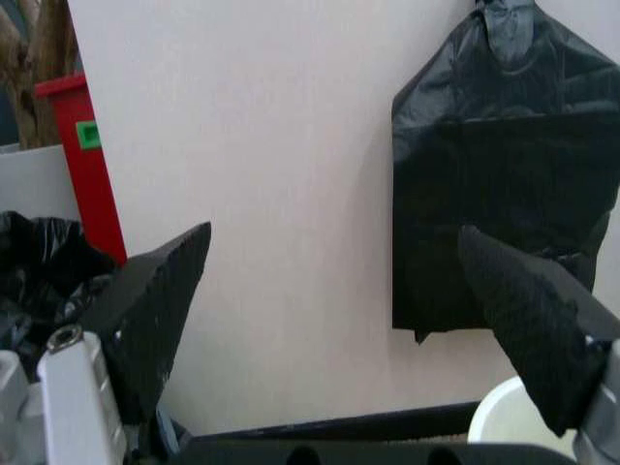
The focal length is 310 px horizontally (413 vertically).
nearer to lens (the white bucket near [499, 422] / the bag near [504, 194])	the white bucket
measured depth of the spot at [338, 66]	455 millimeters
the spot at [253, 387] distance to camera	563 millimeters
